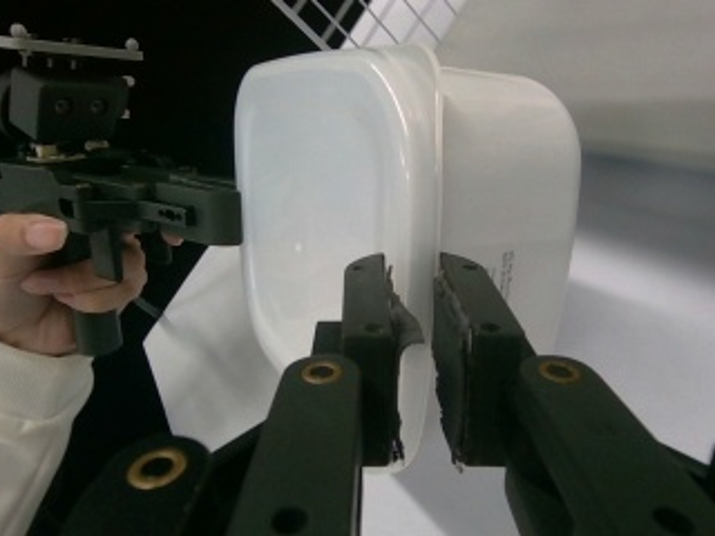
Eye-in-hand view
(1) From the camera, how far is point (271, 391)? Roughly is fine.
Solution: 33cm
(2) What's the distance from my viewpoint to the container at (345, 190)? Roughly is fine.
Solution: 15cm
